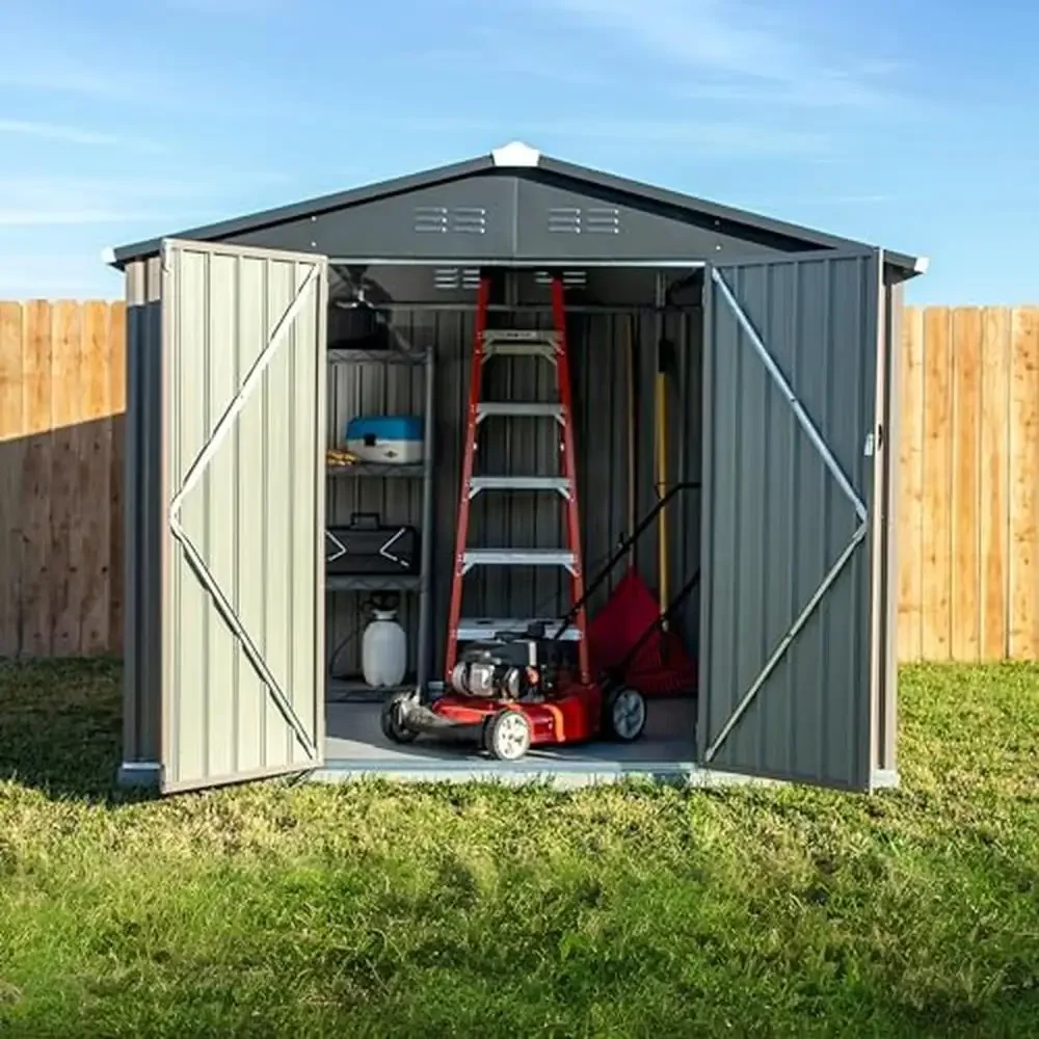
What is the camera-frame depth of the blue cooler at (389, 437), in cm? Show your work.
Edge pixels: (344, 440), (424, 440)
True size across the view ≈ 39.9 cm
Size in the image = 424 - 344 = 80 px
Focal length ≈ 1730 px
Distance = focal length * true size / size in the image = 1730 * 39.9 / 80 = 862.8 cm
